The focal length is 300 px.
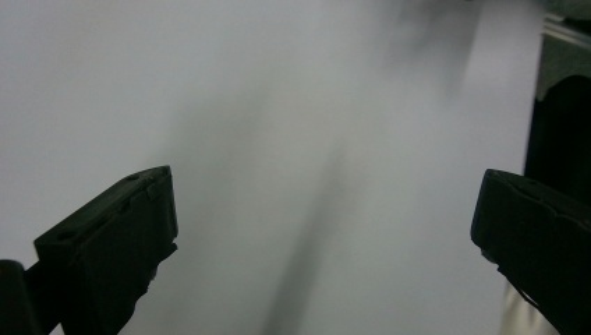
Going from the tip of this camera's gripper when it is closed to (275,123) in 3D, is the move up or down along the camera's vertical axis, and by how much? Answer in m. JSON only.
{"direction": "up", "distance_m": 0.040}

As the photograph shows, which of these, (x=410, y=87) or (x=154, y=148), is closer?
(x=154, y=148)

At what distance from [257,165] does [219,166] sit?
0.026 m

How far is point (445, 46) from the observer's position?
24.9cm

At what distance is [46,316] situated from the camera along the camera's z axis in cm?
5.5

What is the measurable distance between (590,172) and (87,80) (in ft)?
1.244

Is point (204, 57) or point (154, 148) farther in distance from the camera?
point (204, 57)

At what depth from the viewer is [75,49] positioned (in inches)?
9.06

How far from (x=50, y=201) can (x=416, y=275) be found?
24.2 centimetres

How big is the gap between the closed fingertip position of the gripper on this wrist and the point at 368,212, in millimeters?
102

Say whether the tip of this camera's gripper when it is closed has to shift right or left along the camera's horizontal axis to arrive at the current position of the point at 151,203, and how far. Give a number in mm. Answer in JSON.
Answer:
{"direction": "left", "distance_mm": 47}

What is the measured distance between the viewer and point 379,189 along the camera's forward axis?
210mm

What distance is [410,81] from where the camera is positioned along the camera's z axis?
237 mm

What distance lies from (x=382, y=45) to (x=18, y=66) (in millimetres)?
278

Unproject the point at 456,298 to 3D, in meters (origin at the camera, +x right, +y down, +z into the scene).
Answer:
(0.103, 0.083, 0.192)

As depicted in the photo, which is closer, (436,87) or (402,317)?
(402,317)

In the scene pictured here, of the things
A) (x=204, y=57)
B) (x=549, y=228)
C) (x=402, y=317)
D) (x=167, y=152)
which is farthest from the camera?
(x=204, y=57)

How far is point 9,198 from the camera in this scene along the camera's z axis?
194mm

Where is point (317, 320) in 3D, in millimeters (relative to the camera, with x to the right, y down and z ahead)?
(13, 93, 184)

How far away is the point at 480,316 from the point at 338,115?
0.162 meters

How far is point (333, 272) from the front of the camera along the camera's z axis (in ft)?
0.631

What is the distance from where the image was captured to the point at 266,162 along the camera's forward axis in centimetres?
21.1

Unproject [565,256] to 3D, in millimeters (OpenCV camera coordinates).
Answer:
(57, 19, 64)

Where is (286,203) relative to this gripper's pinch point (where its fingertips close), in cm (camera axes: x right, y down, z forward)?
(-1.6, 1.6, 9.0)

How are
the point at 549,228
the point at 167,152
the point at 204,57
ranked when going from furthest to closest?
the point at 204,57 → the point at 167,152 → the point at 549,228

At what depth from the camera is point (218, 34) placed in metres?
0.241

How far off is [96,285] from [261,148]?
0.523ft
